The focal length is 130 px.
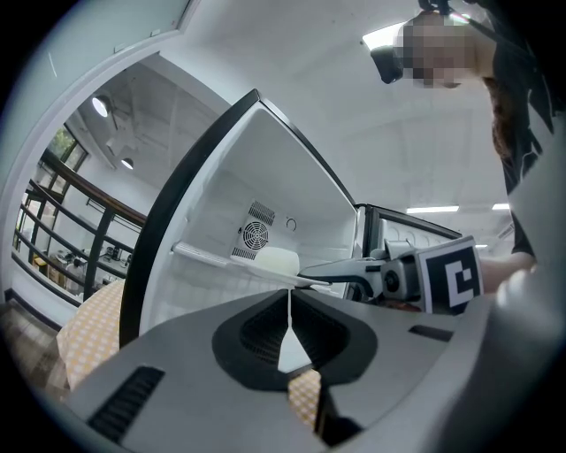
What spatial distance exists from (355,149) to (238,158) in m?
3.005

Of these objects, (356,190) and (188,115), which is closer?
(188,115)

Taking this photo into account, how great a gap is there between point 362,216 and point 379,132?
2.745 meters

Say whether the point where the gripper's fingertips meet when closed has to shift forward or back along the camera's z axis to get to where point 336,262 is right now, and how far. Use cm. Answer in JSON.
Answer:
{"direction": "forward", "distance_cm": 5.3}

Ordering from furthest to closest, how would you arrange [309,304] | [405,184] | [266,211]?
[405,184], [266,211], [309,304]

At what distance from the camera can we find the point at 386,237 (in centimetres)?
31.2

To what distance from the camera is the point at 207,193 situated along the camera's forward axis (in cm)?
29.7

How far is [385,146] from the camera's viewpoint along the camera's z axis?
2.065m

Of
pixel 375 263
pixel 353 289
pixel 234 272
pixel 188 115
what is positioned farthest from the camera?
pixel 188 115

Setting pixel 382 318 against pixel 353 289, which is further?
pixel 353 289

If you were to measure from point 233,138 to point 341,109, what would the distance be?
2713 millimetres

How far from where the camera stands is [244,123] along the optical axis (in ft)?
0.489

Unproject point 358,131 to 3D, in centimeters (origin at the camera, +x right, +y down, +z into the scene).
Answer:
(139.5, -178.2, 202.0)

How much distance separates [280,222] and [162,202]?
36.1 cm

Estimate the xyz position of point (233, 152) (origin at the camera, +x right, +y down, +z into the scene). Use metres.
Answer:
(-0.111, -0.161, 0.261)

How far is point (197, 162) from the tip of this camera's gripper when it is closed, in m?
0.151

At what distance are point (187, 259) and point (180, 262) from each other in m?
0.017

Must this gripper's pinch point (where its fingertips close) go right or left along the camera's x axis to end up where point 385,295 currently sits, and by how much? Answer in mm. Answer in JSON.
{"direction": "right", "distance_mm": 81}

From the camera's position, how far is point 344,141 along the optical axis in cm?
230.0

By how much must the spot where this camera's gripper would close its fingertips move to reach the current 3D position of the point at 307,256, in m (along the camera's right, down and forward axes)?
(0.067, 0.046, 0.318)

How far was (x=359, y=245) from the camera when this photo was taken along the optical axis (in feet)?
1.120

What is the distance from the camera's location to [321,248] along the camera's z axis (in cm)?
40.2

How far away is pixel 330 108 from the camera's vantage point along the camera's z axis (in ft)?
5.923

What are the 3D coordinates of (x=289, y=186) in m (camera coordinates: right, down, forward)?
(0.013, -0.103, 0.337)

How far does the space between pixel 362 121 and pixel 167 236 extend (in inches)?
116.66

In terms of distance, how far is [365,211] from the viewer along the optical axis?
1.152 ft
